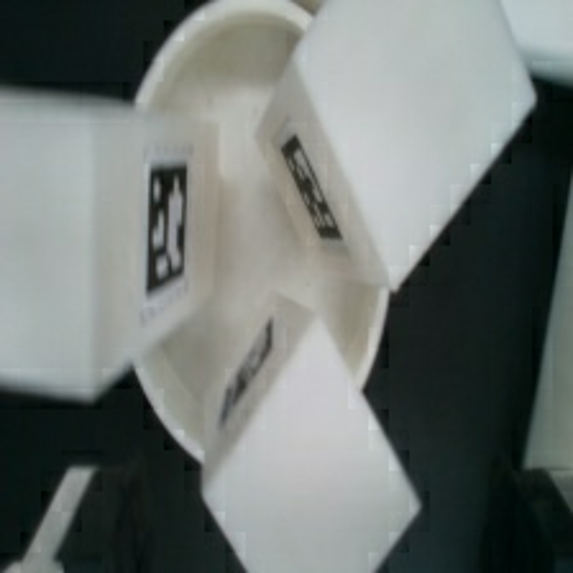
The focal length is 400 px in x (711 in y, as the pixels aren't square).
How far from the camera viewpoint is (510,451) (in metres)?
0.189

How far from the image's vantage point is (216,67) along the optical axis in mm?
158

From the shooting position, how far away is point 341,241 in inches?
4.26

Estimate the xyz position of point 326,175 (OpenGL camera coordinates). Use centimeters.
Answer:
(0.8, 1.4, -9.4)

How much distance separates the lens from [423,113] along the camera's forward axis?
8.2 centimetres

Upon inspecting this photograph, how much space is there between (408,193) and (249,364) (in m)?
0.059

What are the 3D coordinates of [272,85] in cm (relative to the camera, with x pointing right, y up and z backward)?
(-0.7, 4.3, -15.9)

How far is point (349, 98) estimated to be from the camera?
3.20 inches

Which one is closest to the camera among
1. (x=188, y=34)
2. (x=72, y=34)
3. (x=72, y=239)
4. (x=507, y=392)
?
(x=72, y=239)

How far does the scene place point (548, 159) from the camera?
0.568 ft

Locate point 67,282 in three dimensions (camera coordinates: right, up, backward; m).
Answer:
(-0.046, 0.000, -0.084)

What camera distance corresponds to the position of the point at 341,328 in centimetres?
17.2

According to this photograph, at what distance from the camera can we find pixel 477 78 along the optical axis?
0.081 meters

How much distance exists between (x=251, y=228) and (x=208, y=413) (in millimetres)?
49

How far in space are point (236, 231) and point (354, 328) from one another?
0.054 meters

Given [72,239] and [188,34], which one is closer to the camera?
[72,239]

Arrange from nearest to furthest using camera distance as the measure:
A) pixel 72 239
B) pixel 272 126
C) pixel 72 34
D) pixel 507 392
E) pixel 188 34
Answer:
pixel 72 239 < pixel 272 126 < pixel 188 34 < pixel 72 34 < pixel 507 392

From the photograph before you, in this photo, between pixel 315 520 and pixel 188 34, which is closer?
pixel 315 520

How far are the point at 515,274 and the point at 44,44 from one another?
0.678 ft

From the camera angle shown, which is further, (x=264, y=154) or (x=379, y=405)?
(x=379, y=405)

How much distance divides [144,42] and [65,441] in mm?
107

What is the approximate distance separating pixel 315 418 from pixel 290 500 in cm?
1.2

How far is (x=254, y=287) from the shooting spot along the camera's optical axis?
17.1cm
